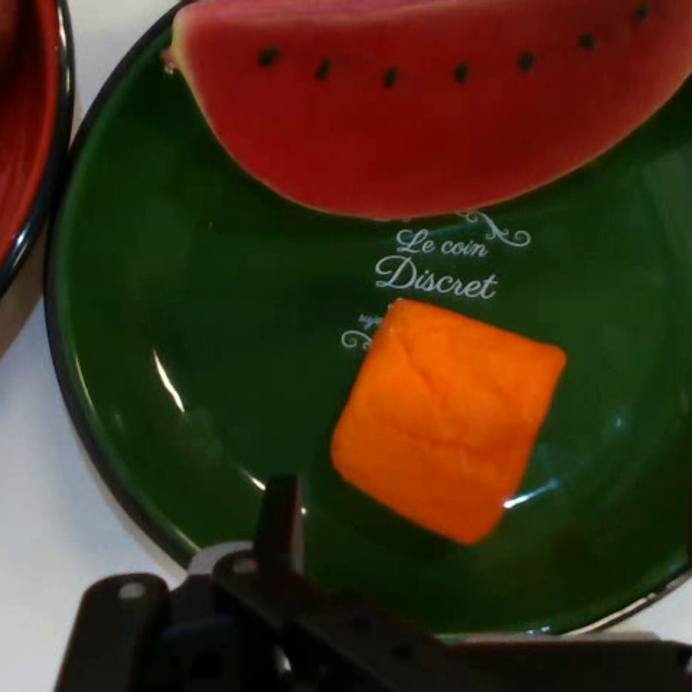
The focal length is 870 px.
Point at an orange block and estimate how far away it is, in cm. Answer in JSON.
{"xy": [447, 415], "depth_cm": 21.9}
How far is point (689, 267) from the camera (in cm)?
28.3
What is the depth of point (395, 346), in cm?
22.6
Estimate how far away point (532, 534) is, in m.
0.264
